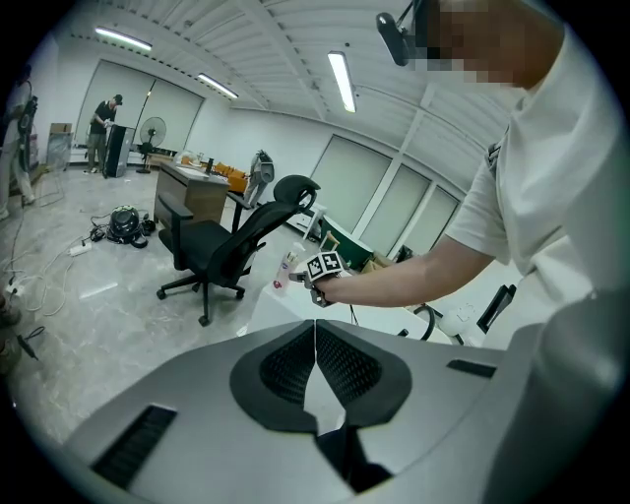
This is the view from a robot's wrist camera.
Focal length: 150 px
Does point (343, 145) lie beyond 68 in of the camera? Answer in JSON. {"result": true}
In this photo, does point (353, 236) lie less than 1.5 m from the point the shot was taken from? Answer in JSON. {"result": false}
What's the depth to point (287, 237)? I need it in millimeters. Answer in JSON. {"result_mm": 2876}
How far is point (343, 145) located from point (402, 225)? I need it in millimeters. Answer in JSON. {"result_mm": 2355}
